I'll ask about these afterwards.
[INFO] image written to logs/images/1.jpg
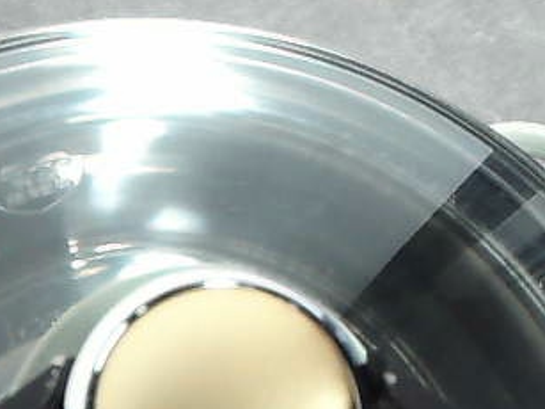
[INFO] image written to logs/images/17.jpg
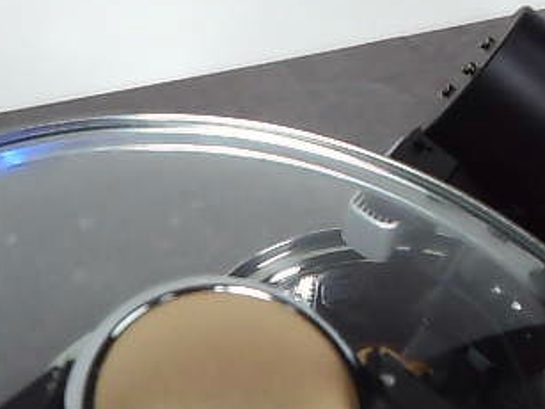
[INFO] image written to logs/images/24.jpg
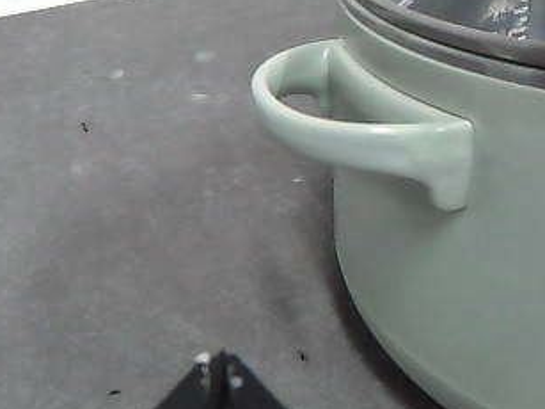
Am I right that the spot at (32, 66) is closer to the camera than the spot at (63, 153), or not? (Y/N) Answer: N
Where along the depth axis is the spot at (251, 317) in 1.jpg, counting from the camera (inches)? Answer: 4.6
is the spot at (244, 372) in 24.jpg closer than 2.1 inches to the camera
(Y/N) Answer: N
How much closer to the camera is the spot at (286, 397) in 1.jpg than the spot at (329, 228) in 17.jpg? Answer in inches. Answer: 4.2
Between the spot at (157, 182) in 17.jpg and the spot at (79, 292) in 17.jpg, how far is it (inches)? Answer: 1.4
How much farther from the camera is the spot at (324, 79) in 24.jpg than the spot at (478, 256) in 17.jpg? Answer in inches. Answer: 1.6
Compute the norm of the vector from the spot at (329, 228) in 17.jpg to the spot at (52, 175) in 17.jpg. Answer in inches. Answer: 2.9
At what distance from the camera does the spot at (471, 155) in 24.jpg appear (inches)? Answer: 7.9
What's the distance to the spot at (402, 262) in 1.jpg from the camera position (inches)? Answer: 9.1
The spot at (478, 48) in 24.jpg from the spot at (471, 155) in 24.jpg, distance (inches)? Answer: 1.0
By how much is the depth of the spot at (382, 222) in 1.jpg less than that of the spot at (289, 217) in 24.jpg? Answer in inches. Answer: 6.6
